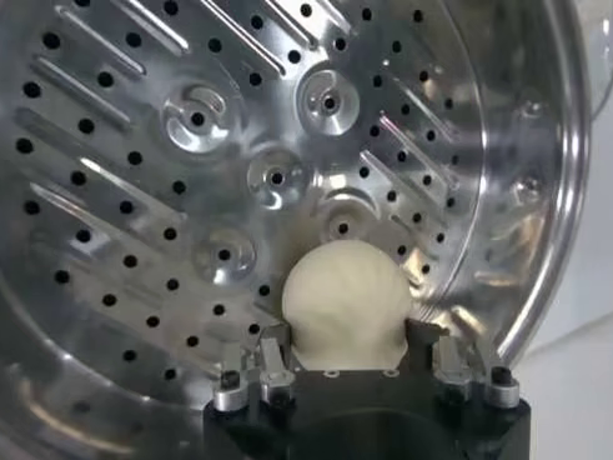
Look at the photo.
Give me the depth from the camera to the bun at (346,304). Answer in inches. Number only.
8.6
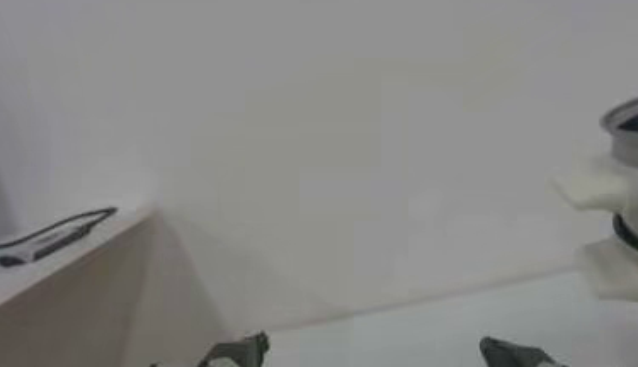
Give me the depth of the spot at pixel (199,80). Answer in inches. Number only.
27.8
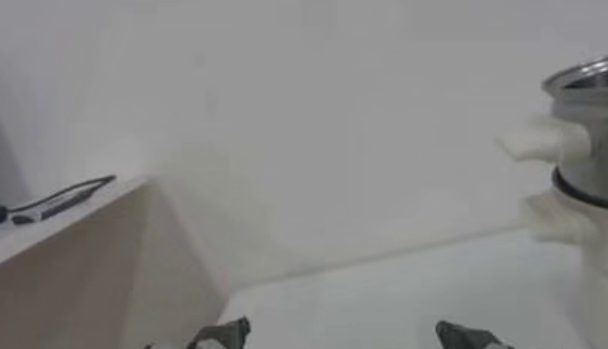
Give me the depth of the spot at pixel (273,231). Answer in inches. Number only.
28.8
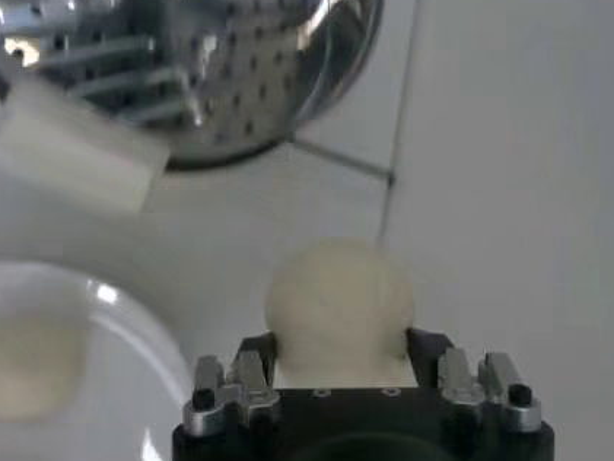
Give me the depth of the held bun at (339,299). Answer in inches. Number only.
8.8
